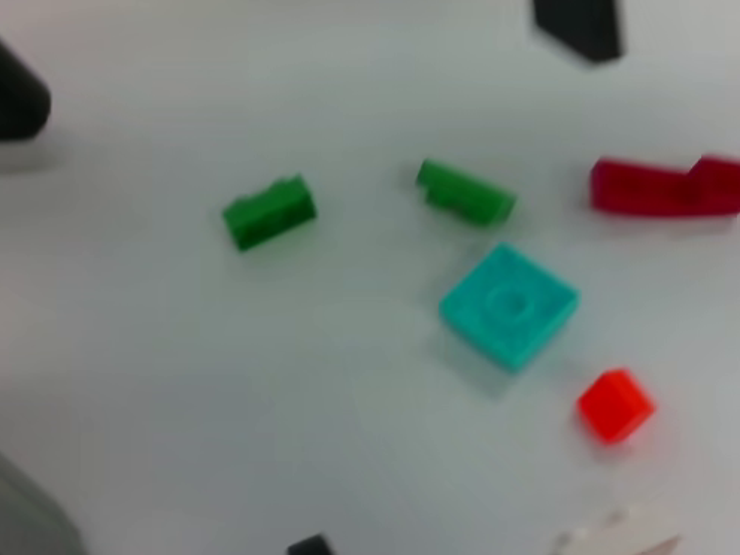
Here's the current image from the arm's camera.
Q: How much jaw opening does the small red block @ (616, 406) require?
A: 19mm
